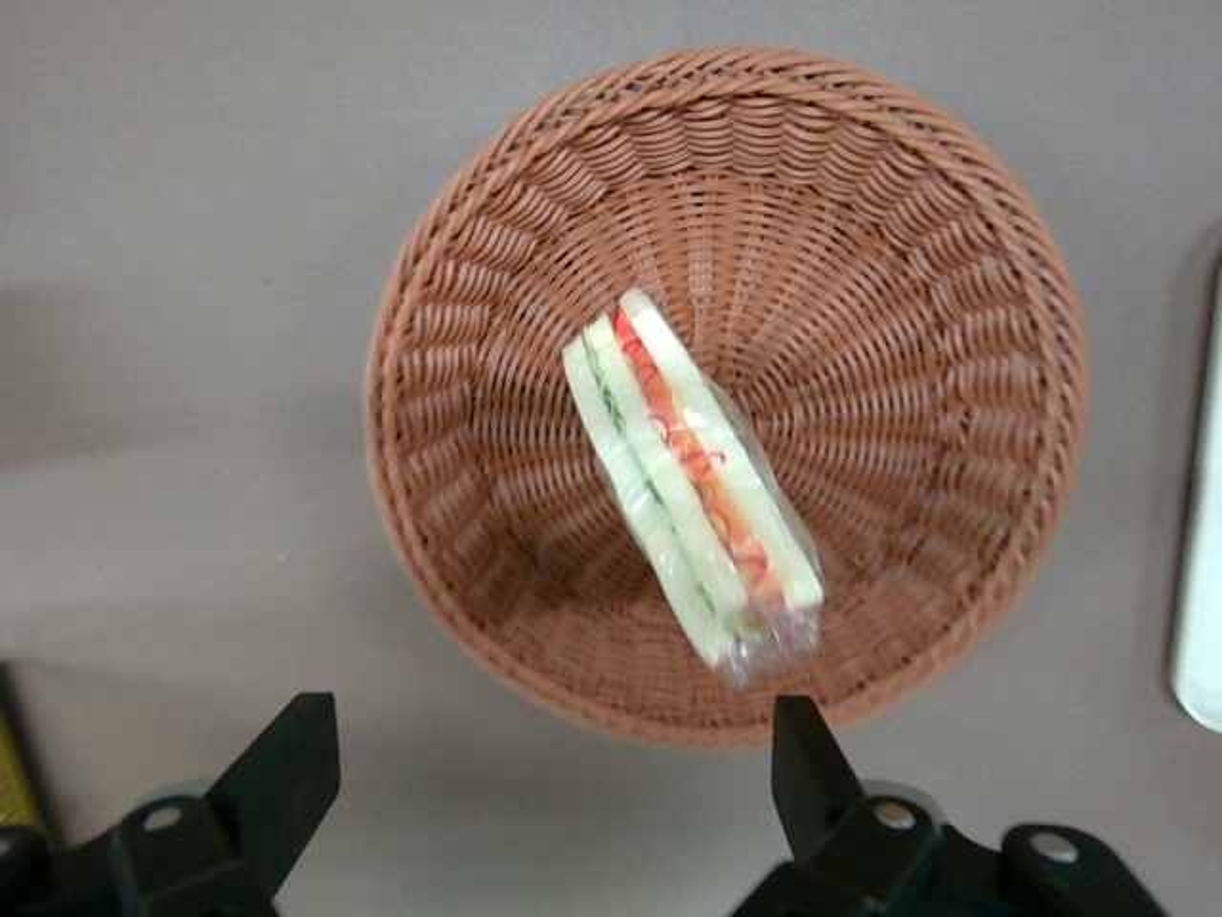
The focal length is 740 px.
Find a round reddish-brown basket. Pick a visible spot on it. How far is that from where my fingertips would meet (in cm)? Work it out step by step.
Where the fingertips would meet: pixel (561, 705), depth ≈ 16.3 cm
Round reddish-brown basket: pixel (480, 381), depth ≈ 34.5 cm
Forward = object depth - fingertip depth = 34.5 - 16.3 = 18.2 cm
Right of the fingertips ≈ -5.1 cm
Down from the fingertips ≈ -9.3 cm
Distance = √(forward² + right² + down²) = √(18.2² + (-5.1)² + (-9.3)²) = 21.1 cm
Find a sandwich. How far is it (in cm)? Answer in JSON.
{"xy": [692, 488], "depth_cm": 27.0}
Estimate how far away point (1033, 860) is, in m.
0.093
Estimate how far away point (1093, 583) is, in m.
0.375
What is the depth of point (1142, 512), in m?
0.364
